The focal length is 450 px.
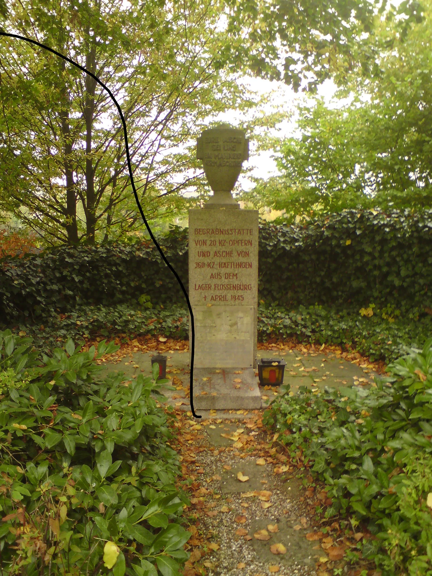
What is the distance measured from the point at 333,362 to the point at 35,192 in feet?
23.6

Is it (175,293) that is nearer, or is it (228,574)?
(228,574)

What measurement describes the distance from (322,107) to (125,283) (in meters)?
8.41

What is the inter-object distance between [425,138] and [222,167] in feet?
27.4

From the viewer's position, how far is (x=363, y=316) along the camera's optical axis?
7.91m

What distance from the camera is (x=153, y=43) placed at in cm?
781

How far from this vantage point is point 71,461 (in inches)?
99.0

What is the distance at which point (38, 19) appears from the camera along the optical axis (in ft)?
21.6

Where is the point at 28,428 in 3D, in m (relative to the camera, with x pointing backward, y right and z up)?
(-2.50, -1.04, -0.78)

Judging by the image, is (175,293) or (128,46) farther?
(175,293)

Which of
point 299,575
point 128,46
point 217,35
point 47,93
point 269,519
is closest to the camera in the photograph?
point 299,575

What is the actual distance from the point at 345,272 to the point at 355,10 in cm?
427

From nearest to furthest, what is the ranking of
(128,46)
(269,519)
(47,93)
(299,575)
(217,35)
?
(299,575)
(269,519)
(128,46)
(47,93)
(217,35)

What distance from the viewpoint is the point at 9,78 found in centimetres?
791

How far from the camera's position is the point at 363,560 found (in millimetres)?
2406

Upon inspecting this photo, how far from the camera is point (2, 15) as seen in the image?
19.7 ft

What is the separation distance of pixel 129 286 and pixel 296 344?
3.61 metres

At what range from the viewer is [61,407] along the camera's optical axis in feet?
9.00

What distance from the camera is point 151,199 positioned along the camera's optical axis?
10.1m

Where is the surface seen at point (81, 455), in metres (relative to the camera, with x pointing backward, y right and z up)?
(-2.56, -0.77, -0.96)

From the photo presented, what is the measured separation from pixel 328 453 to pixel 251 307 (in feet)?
8.37

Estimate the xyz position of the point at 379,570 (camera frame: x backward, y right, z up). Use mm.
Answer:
(-2234, 815, -1408)

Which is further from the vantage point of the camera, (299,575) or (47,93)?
(47,93)
